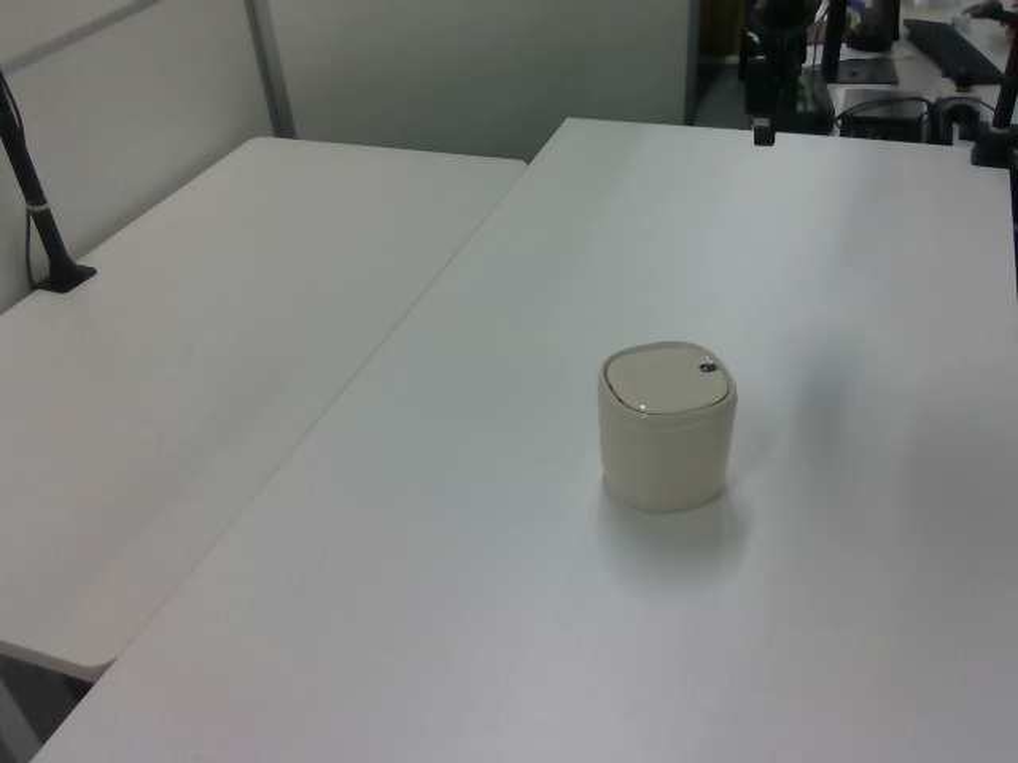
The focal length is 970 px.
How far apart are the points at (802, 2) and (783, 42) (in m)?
0.046
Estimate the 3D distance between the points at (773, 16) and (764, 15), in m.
0.010
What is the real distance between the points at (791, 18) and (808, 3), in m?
0.023
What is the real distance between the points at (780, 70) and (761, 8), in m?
0.070
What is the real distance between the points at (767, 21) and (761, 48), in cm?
2.9
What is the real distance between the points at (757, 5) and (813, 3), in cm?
5.9
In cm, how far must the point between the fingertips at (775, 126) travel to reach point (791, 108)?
4.4
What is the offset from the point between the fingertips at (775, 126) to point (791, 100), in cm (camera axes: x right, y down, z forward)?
2.3, -3.4, 1.9
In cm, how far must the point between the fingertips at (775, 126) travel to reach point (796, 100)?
4.7
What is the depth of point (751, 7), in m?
0.989
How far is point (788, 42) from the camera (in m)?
1.026
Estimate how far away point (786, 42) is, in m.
1.021
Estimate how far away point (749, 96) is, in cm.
100.6
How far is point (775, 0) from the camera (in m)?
0.971
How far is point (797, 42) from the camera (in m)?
1.031
